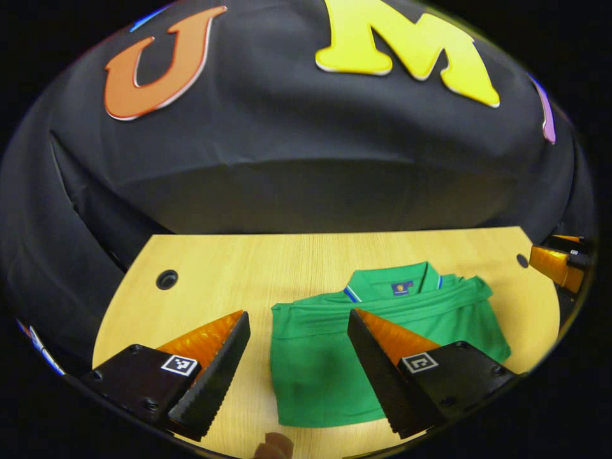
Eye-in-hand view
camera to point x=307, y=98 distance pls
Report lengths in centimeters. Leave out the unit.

22.5

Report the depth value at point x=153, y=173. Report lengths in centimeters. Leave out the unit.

28.5

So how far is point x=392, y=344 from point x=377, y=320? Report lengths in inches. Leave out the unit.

1.3

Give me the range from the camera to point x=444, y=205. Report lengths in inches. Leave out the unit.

13.2

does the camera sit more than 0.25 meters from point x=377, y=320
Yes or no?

no

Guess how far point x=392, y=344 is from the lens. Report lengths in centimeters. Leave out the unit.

8.6

